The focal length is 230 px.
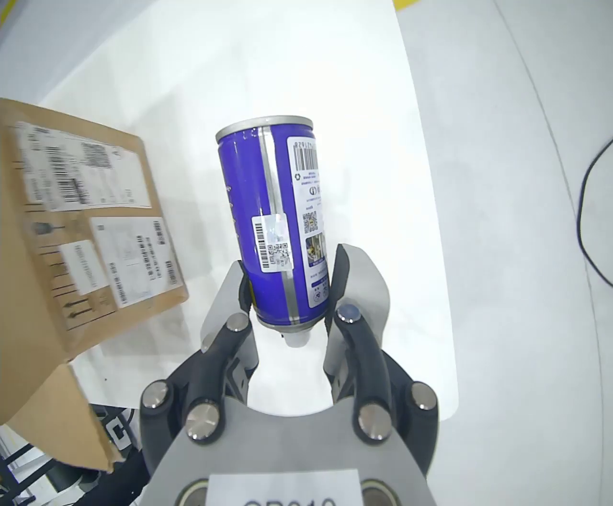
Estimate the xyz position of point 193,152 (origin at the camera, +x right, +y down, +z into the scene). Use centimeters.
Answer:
(-13.8, -12.7, 29.5)

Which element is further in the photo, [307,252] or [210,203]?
[210,203]

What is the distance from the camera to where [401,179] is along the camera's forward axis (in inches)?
9.28

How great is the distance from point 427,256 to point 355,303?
0.191 m

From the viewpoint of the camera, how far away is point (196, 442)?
0.192 ft

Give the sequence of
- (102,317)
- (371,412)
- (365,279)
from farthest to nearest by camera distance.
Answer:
(102,317)
(365,279)
(371,412)

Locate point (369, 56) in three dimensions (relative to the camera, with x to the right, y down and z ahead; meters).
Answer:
(0.069, -0.196, 0.221)

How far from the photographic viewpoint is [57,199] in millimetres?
211

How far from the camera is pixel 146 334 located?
0.382 metres

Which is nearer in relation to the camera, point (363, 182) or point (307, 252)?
point (307, 252)

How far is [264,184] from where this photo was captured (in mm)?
87

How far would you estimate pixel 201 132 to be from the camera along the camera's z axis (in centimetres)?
28.6

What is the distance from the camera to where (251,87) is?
10.17 inches

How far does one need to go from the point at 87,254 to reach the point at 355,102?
0.311 m

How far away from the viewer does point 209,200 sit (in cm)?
30.2

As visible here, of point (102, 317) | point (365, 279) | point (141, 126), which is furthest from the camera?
point (141, 126)

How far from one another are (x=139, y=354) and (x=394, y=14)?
0.587 metres

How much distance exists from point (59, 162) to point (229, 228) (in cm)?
18.3

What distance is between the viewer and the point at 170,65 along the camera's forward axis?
0.918 feet

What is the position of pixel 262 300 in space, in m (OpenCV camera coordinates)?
(-0.017, 0.022, 0.103)

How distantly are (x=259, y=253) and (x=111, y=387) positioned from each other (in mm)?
559

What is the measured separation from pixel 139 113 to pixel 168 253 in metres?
0.198
